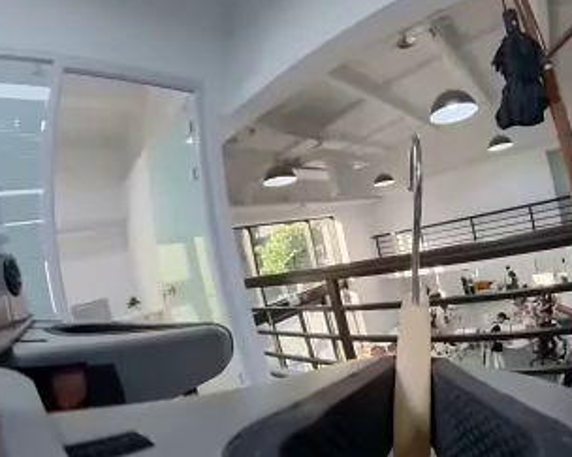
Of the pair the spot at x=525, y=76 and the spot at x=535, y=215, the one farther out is the spot at x=535, y=215.
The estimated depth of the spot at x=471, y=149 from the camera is 16.9 ft.
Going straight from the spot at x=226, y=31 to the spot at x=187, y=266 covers 6.2 ft.
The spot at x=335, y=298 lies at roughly 5.3 ft from the camera.
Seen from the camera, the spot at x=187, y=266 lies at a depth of 7.2 ft.
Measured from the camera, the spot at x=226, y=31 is 7.5 ft away.
